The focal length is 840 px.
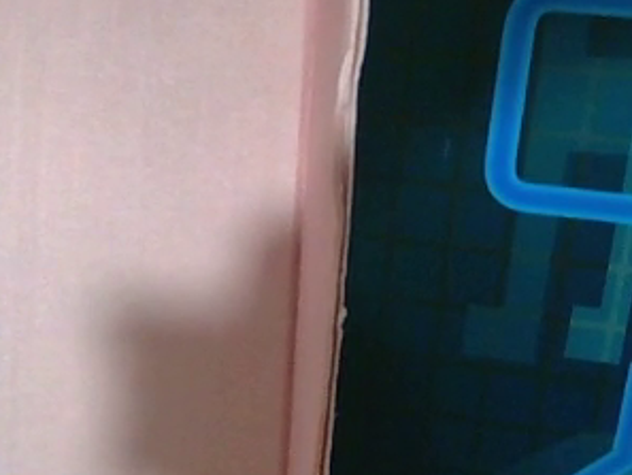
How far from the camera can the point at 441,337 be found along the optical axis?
0.53 m

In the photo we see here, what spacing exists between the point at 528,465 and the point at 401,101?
248 mm

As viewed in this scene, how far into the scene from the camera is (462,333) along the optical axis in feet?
1.73

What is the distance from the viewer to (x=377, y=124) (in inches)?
19.98

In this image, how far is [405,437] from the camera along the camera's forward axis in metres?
0.55

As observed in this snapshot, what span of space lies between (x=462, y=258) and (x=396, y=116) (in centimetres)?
9.6

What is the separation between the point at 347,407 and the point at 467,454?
0.274ft

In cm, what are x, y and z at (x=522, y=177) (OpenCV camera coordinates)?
(12.2, -3.5, 49.9)

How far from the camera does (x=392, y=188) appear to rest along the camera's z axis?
514mm

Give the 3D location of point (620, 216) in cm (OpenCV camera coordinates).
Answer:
(17.9, -1.2, 49.4)

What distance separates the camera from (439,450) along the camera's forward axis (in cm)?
54.8

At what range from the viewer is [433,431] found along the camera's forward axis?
545 mm

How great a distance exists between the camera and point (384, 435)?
1.811 ft

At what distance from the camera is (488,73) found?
1.606 feet

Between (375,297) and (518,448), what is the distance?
0.445 ft

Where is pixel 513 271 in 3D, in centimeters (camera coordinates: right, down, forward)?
(12.1, 2.1, 51.3)
